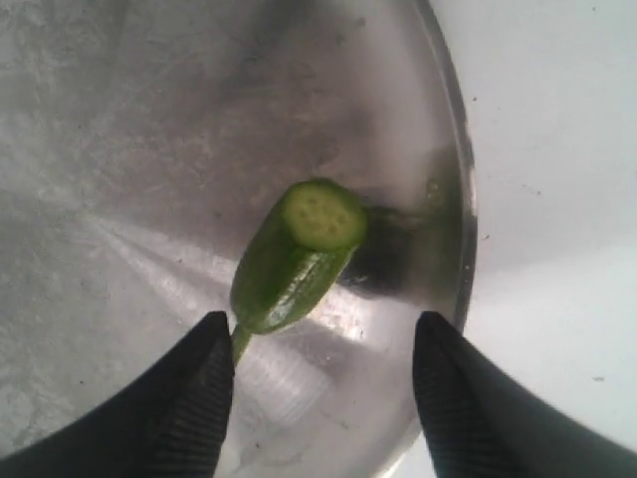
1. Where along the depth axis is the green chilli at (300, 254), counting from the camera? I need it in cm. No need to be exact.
14
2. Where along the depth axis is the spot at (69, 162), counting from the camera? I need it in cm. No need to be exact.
17
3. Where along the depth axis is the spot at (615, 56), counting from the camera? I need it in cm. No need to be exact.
12
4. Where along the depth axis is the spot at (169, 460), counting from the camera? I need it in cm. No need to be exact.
7
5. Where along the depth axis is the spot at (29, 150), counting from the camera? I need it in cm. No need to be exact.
17
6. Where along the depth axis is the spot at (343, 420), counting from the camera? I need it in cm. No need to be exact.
16
